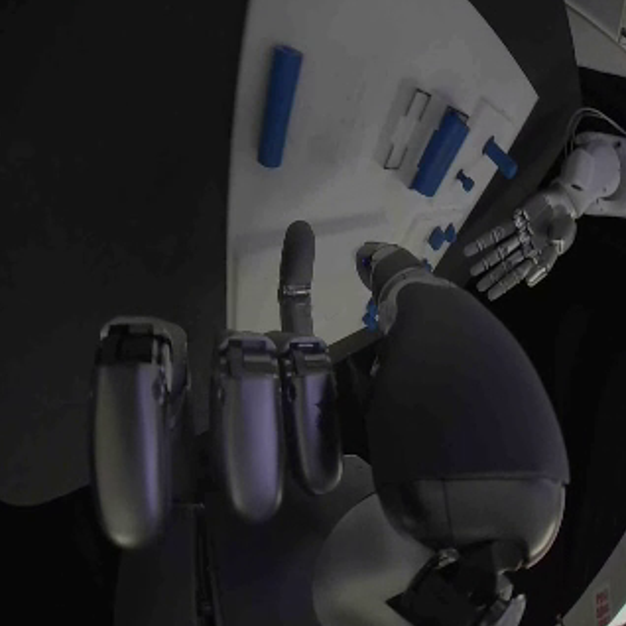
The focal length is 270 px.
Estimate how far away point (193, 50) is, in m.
0.084
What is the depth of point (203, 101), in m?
0.103
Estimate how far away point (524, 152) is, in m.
0.376
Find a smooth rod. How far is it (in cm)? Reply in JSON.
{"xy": [282, 103], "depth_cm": 10.9}
